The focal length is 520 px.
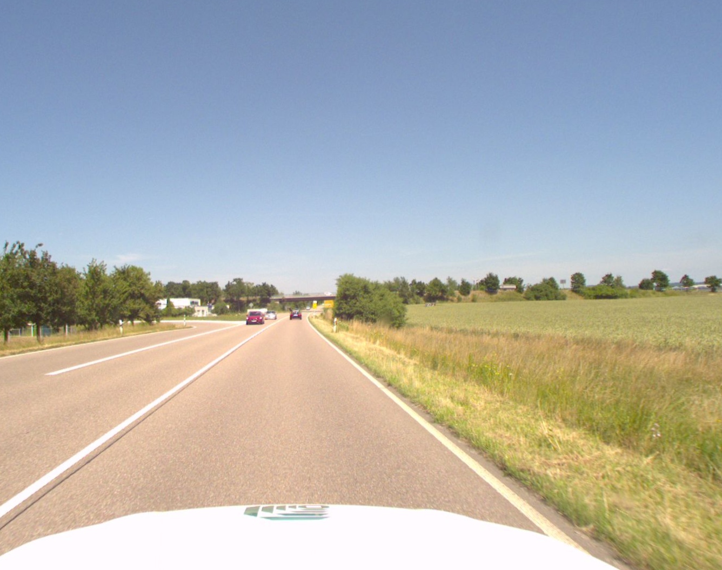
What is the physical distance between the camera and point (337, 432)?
21.1 ft

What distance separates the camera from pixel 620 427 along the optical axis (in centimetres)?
729

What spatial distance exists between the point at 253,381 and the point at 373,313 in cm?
4260

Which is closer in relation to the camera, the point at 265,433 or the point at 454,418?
the point at 265,433

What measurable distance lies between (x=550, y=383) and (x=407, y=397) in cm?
254

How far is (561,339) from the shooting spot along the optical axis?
24504 millimetres

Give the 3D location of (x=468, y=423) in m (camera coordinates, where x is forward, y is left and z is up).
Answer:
(6.51, -1.24, -1.65)

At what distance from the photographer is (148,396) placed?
346 inches

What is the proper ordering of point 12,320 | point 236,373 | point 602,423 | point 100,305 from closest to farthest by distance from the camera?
point 602,423, point 236,373, point 12,320, point 100,305

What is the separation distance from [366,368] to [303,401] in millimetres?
4939

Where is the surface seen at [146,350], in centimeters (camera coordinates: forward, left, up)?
(1940, 846, -252)

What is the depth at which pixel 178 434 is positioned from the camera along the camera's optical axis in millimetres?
6083

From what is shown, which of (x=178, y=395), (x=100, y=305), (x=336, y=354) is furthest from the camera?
(x=100, y=305)

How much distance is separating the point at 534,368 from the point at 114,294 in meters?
37.2

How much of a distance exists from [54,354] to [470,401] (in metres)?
15.6

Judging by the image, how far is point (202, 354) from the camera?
1774cm

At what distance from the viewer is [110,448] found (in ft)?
17.6

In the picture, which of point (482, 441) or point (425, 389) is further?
point (425, 389)

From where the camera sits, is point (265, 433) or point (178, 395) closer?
point (265, 433)

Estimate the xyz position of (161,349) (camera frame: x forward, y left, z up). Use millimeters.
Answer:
(19517, 7893, -2515)

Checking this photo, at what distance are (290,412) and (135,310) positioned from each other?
149 ft

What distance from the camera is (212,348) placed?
2022 centimetres

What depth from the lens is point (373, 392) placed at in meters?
9.48
